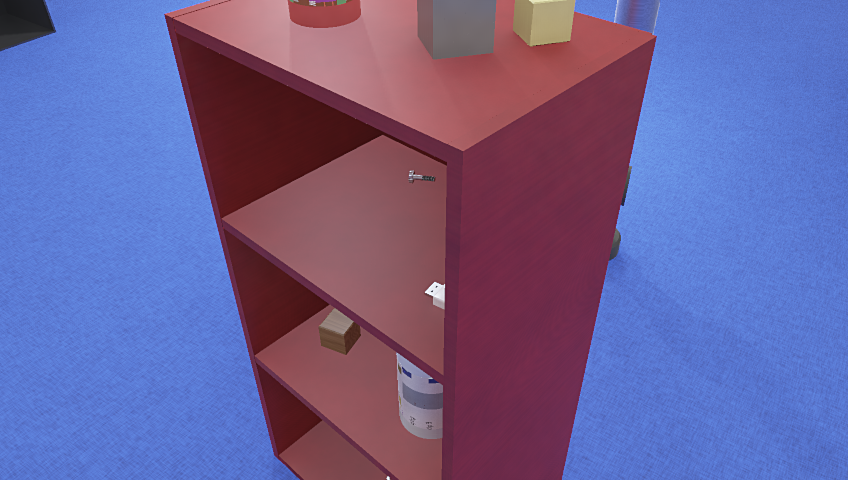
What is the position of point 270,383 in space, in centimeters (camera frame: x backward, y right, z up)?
(-75.3, -17.1, -16.0)

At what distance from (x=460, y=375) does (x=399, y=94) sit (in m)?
0.190

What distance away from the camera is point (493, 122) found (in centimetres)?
36.2

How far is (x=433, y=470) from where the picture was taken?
60.5 cm

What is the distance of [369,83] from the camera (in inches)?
15.81

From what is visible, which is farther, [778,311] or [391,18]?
[778,311]

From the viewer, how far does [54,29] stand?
6.298 feet

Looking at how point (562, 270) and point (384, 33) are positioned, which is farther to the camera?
point (562, 270)

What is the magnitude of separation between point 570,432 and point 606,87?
0.425 m

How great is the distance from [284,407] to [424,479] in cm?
25.5

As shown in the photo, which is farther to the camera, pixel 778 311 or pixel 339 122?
pixel 778 311

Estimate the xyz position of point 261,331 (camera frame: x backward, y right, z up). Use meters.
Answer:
(-0.705, -0.170, -0.096)

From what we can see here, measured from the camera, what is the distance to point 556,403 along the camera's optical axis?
0.642 m

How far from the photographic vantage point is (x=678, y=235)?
3.858ft

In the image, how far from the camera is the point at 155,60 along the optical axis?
69.64 inches

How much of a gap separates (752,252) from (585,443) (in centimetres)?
51.3

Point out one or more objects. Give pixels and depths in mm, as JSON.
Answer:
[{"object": "block", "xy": [338, 332], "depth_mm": 695}]

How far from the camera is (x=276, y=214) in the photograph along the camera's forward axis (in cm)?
60.4
